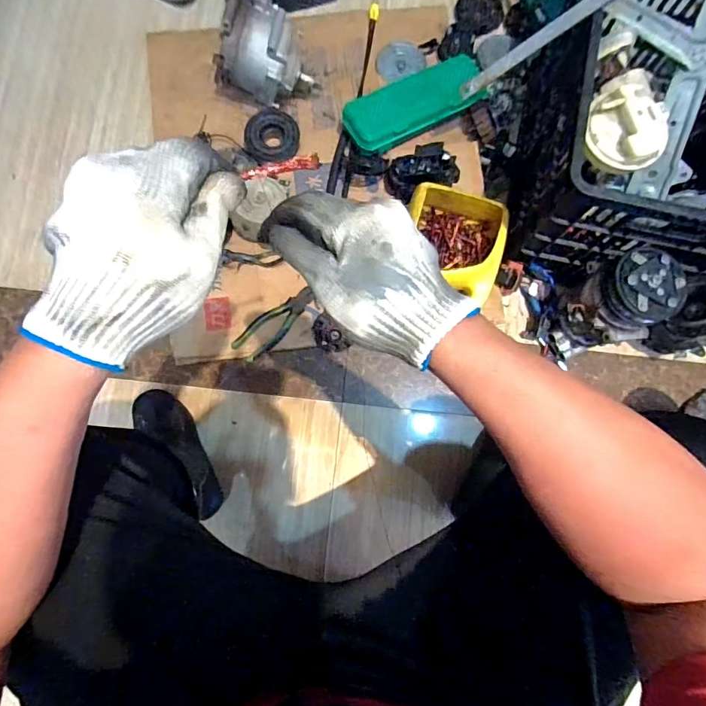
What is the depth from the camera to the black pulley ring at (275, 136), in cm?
83.7
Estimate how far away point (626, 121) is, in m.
0.583
